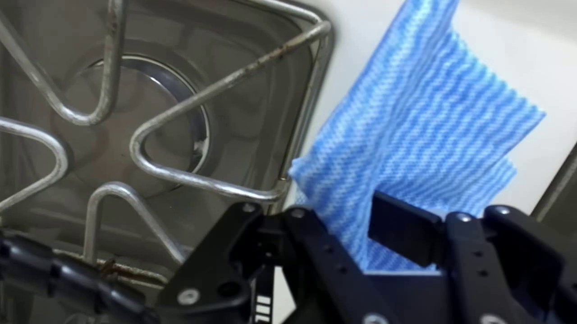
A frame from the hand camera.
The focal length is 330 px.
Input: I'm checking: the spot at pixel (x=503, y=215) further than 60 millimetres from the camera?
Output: yes
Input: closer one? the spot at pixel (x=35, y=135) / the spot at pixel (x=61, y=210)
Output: When the spot at pixel (x=35, y=135) and the spot at pixel (x=61, y=210) are compared by distance to the camera, the closer is the spot at pixel (x=35, y=135).
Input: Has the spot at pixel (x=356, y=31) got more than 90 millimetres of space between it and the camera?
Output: yes
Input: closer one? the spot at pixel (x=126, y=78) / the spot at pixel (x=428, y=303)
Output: Between the spot at pixel (x=126, y=78) and the spot at pixel (x=428, y=303), the lens is nearest to the spot at pixel (x=428, y=303).
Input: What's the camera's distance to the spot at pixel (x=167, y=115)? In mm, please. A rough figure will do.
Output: The depth of the spot at pixel (x=167, y=115) is 176 millimetres.
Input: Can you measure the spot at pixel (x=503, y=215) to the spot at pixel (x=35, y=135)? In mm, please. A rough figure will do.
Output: Taking depth into account, the spot at pixel (x=503, y=215) and the spot at pixel (x=35, y=135) are 226 millimetres apart.
